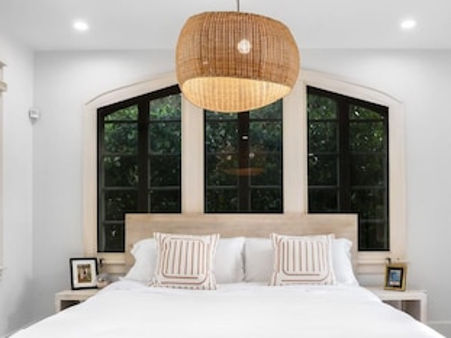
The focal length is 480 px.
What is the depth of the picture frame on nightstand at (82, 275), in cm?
381.6
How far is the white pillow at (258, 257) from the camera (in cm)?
354.7
